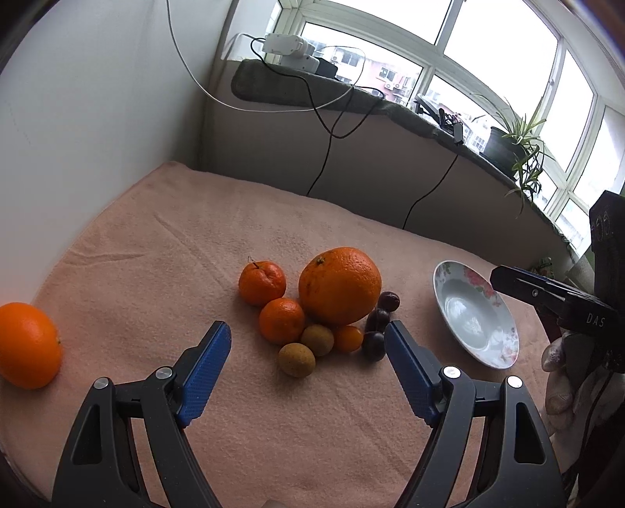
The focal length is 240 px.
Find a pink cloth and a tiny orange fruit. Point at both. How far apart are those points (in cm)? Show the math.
Pink cloth: pixel (146, 279), depth ≈ 18.3 cm
Tiny orange fruit: pixel (281, 320), depth ≈ 17.5 cm
Difference in the image plane ≈ 12.9 cm
Depth difference = 18.3 - 17.5 = 0.8 cm
Total distance = √(difference in the image plane² + depth difference²) = √(12.9² + 0.8²) = 12.9 cm
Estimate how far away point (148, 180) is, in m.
0.280
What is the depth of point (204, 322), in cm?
17.7
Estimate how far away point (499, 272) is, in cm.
12.9
